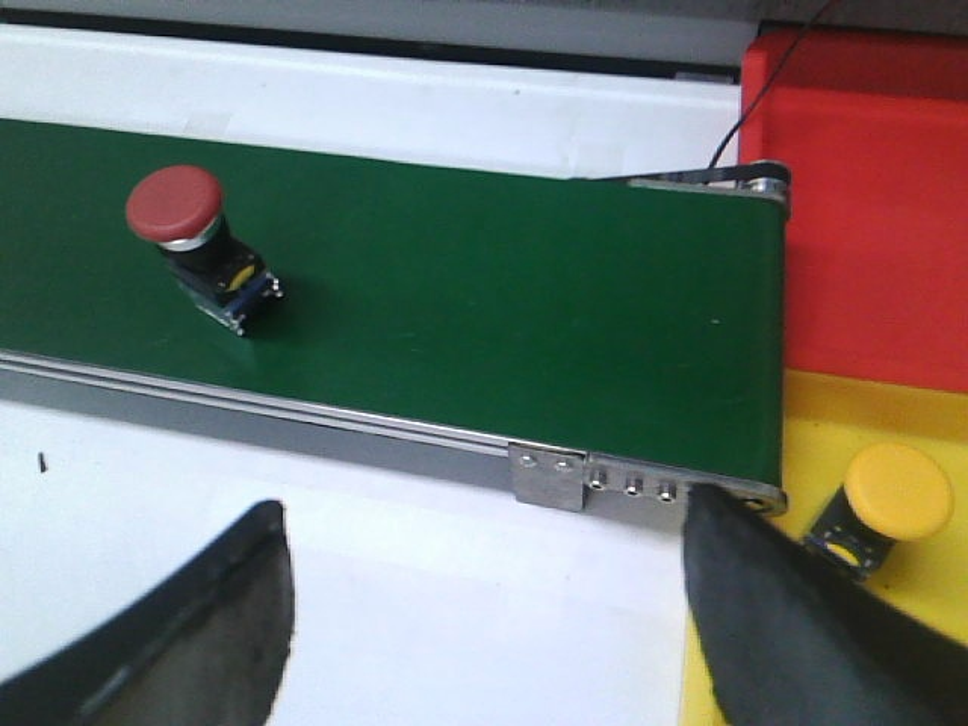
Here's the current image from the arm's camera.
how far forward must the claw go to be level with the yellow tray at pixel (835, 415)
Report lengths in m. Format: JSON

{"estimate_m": 0.242}

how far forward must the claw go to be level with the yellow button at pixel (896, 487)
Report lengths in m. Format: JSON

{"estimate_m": 0.150}

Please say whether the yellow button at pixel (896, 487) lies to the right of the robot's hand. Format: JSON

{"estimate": true}

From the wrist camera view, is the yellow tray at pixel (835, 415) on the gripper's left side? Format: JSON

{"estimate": false}

